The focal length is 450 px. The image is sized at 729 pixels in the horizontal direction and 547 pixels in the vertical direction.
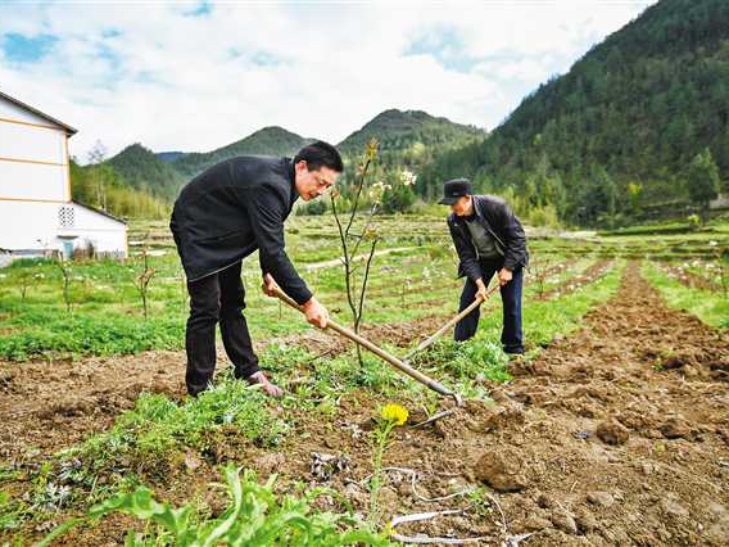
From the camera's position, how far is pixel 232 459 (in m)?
2.53

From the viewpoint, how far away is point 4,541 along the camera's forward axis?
1.88 meters

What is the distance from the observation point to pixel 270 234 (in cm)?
309

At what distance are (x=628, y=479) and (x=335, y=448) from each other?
65.4 inches

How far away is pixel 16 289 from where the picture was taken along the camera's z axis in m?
13.3

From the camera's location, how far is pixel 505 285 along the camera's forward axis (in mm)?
5496

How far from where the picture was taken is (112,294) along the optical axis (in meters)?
11.8

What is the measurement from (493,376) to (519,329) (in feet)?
3.81

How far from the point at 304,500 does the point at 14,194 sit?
28.6 metres

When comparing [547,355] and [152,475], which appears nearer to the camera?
[152,475]

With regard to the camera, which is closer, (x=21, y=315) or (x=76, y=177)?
(x=21, y=315)

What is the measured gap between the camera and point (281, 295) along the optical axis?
345 cm

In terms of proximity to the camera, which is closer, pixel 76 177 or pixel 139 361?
pixel 139 361

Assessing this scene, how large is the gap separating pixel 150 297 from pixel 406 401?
9984mm

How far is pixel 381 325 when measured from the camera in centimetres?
789

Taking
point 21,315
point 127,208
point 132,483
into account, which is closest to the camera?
point 132,483

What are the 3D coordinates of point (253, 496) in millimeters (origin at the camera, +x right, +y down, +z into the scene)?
(-346, 694, 1395)

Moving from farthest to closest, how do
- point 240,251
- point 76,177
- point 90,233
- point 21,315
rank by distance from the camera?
point 76,177 → point 90,233 → point 21,315 → point 240,251

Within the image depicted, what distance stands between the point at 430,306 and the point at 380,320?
10.8 ft

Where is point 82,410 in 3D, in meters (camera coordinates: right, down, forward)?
(-2.12, 1.03, 3.35)

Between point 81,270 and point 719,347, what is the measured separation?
66.9 feet

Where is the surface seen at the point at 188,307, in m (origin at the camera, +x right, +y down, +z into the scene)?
(-3.86, 0.74, 9.77)

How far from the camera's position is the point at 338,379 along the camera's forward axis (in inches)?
156
